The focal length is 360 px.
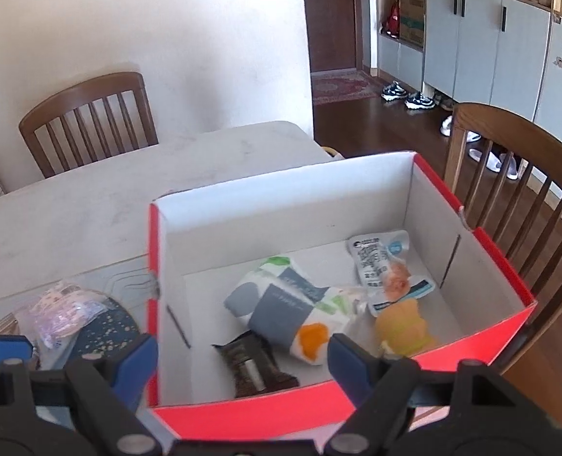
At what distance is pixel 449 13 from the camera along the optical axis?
5.904 feet

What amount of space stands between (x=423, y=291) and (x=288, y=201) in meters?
0.162

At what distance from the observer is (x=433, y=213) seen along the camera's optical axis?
1.135 ft

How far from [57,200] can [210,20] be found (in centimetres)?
85.6

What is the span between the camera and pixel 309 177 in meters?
0.356

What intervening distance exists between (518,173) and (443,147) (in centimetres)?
50.8

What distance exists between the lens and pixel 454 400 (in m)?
0.067

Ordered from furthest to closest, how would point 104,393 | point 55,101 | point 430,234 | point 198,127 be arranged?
point 198,127 → point 55,101 → point 430,234 → point 104,393

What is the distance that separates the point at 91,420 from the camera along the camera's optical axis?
2.20 inches

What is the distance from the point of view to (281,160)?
56.6 cm

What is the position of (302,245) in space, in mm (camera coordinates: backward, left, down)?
(-411, -25, 19)

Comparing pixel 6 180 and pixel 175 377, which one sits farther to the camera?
pixel 6 180

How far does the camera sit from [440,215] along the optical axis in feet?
1.091

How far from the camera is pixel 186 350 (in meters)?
0.305

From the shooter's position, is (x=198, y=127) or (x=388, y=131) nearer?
(x=198, y=127)

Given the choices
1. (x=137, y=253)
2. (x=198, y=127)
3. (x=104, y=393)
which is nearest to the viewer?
(x=104, y=393)

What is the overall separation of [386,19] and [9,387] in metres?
3.172

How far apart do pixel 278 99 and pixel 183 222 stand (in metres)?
1.105

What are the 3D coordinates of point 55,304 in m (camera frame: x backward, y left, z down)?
(-0.329, 0.242, 0.079)

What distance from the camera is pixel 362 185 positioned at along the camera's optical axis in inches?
14.84

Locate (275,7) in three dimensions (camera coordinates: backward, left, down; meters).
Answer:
(-1.099, 0.000, -0.775)

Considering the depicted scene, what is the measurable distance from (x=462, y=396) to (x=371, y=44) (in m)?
3.185
